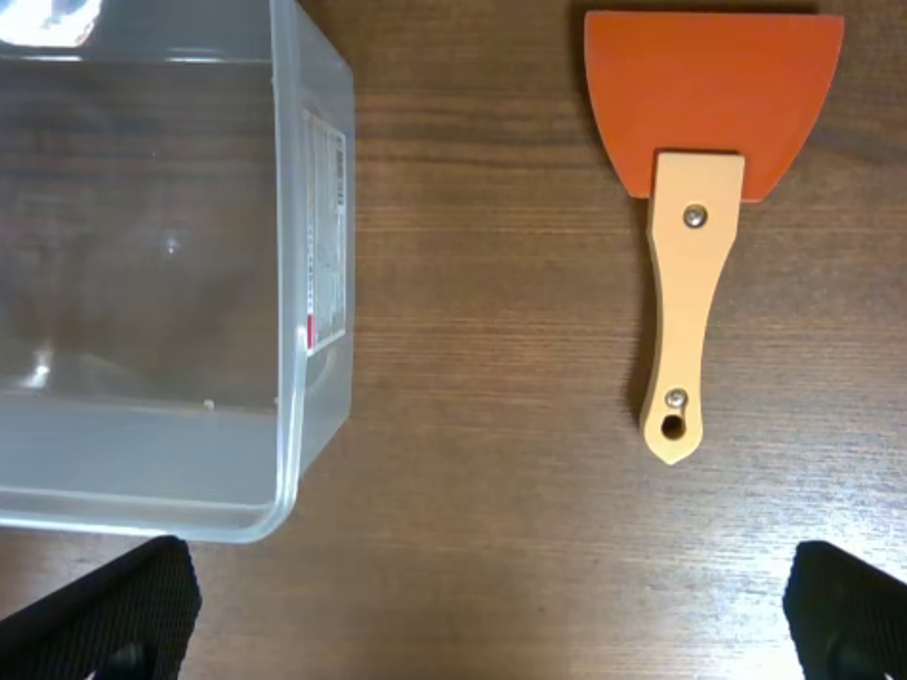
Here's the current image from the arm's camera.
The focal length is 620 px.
Measured from the fingertips, the orange scraper is 0.22 m away.
